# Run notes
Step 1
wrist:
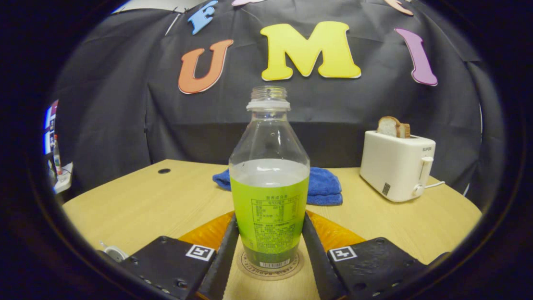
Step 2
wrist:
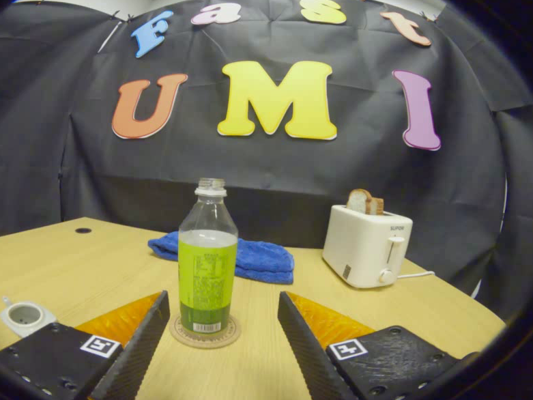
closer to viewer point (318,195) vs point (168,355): point (168,355)
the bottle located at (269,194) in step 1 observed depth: 92 millimeters
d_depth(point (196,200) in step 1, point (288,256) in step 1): 222 millimeters
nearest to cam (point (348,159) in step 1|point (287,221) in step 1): point (287,221) in step 1
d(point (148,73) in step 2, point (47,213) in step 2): 885 millimeters
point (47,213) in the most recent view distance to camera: 637 millimeters
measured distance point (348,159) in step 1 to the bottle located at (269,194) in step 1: 460 millimeters
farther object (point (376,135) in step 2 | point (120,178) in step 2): point (120,178) in step 2
